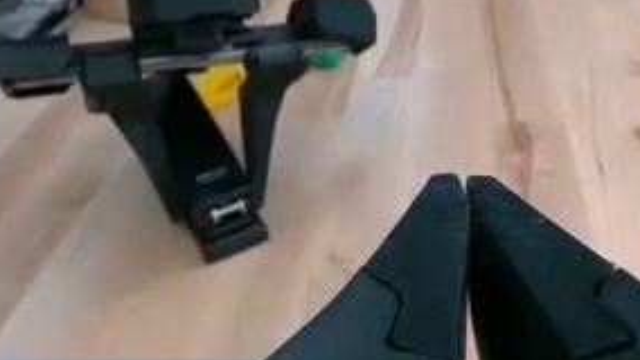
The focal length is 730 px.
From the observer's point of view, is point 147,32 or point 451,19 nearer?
point 147,32

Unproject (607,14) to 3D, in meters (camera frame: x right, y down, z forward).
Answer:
(0.218, -0.125, 0.527)

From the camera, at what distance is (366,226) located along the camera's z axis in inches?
14.46

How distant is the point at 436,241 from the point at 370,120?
0.368m

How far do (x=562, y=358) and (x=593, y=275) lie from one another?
0.037 feet

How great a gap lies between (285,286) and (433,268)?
0.885ft

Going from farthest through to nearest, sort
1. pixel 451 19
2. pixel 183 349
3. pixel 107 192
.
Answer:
pixel 451 19, pixel 107 192, pixel 183 349

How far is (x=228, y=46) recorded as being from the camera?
35.5 cm

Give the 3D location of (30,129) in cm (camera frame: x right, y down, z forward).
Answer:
(-18.8, -3.5, 50.6)

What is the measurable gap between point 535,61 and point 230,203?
0.242 metres

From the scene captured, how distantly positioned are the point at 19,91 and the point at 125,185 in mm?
99

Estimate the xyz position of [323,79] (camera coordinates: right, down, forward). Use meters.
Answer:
(0.003, -0.069, 0.504)

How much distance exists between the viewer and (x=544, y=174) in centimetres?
37.8

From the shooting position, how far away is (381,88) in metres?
0.483

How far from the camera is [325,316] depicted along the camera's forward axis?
0.068 metres

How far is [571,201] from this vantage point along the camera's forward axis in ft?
1.167

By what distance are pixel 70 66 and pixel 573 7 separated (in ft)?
1.229

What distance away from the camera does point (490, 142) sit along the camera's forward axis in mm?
410

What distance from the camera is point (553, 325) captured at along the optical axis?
6.7 centimetres

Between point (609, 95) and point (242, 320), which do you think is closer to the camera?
point (242, 320)

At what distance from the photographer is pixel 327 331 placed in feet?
0.215

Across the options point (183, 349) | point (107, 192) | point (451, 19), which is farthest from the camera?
point (451, 19)

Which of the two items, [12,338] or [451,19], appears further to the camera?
[451,19]
